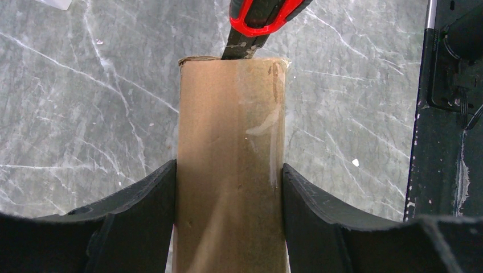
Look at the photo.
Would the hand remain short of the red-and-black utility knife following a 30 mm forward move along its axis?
Yes

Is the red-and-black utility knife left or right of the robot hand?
right

